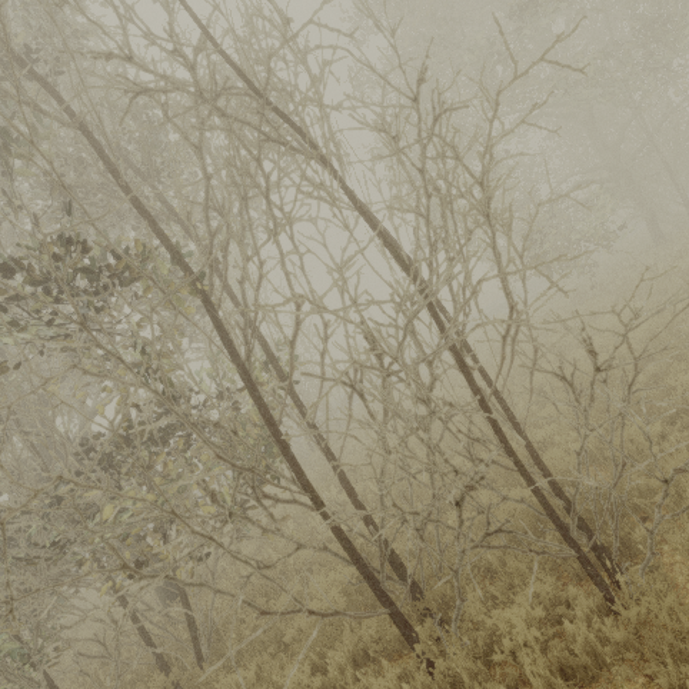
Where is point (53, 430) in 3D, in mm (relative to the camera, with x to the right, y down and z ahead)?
(-3890, 1161, 6155)

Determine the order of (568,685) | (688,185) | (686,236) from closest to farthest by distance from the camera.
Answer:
(568,685) < (686,236) < (688,185)

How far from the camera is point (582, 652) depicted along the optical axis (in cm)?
378

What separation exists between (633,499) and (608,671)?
2.03 meters

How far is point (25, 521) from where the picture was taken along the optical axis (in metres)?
6.43

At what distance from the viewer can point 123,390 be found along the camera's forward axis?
15.7 ft

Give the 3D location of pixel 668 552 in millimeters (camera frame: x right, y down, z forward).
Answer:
(2955, 1899, 4136)

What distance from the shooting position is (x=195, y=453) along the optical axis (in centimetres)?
682

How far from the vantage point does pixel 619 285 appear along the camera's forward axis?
13.7 meters

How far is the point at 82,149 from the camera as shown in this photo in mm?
7681

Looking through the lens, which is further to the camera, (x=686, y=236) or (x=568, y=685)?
(x=686, y=236)

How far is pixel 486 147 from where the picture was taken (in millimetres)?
3729

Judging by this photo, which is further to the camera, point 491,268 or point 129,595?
point 491,268

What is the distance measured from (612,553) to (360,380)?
3.34 meters

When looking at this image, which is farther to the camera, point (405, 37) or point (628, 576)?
point (405, 37)

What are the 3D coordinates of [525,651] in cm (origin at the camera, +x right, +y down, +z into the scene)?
(153, 260, 385)

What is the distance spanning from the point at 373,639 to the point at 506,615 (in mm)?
1900

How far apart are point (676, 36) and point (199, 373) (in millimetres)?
14675

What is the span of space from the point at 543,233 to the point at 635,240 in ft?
27.2

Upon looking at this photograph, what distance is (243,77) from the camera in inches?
172

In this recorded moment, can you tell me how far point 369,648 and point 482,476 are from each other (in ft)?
11.2

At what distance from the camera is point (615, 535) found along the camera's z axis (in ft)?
15.0

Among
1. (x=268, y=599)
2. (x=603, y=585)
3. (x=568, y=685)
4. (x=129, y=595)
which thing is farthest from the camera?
(x=268, y=599)
